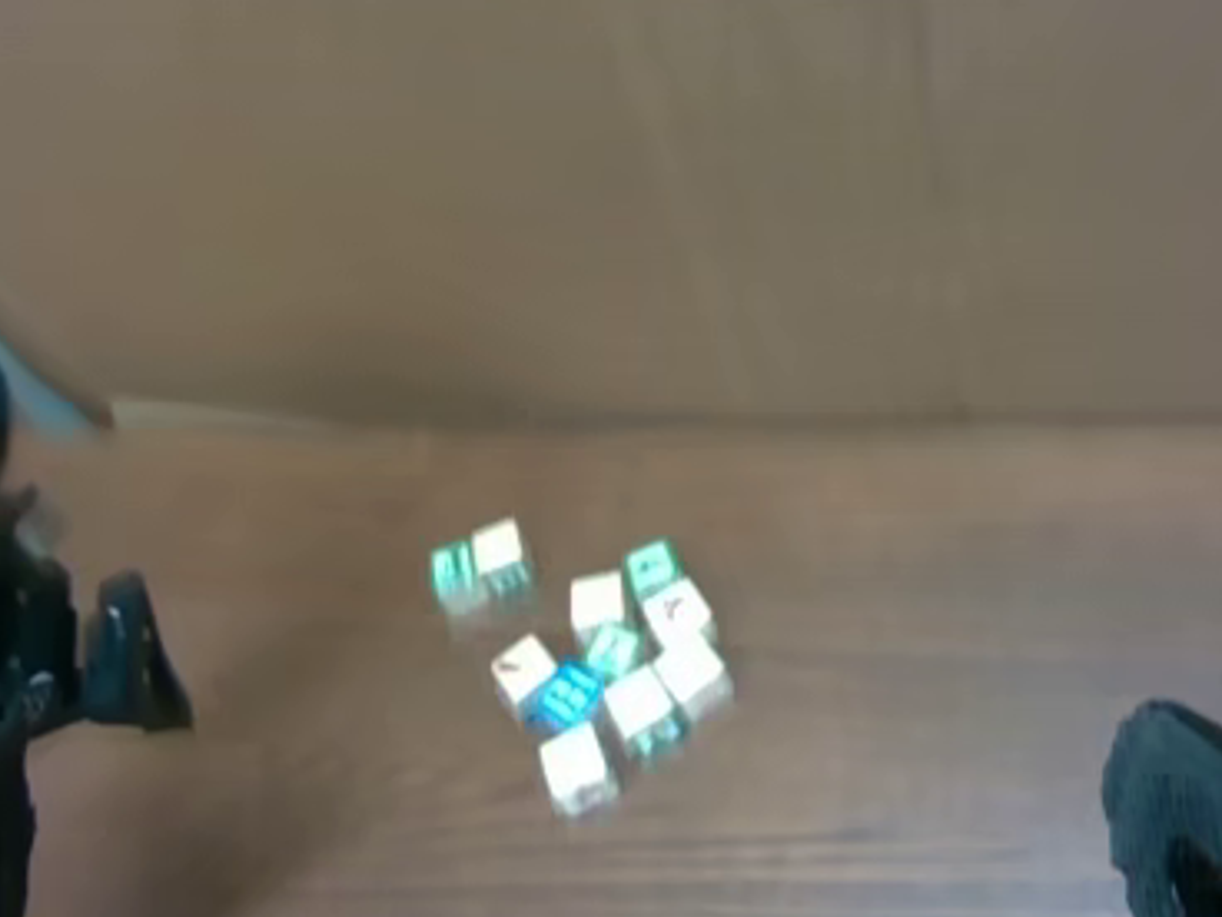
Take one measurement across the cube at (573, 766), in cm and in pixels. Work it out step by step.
Real span ~ 4.2 cm
Opposite edges: (561, 732), (590, 810)
Span in the image = sqrt((590 - 561)**2 + (810 - 732)**2) = 83 px
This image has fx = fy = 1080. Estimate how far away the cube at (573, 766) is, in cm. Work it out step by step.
Distance from the camera = focal length * real span / span in the image = 1080 * 4.2 / 83 = 54.7 cm
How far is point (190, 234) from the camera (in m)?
0.76
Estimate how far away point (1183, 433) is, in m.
0.62
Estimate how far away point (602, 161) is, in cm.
59.7
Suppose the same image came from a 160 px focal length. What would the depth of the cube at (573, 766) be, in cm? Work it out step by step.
Distance from the camera = focal length * real span / span in the image = 160 * 4.2 / 83 = 8.1 cm
